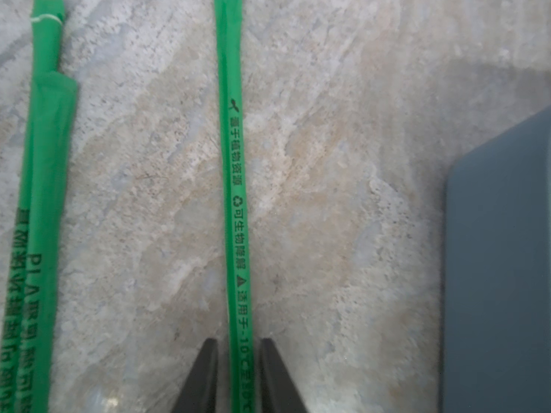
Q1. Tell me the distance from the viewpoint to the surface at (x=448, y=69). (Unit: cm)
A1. 12.8 cm

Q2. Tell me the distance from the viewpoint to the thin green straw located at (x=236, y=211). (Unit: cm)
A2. 9.7 cm

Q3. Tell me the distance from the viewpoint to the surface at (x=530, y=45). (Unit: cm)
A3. 13.7 cm

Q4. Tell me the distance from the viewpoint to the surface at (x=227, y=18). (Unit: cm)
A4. 10.6 cm

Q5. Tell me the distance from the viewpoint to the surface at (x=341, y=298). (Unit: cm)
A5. 10.7 cm

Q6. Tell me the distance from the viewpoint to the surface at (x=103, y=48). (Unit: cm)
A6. 9.8 cm

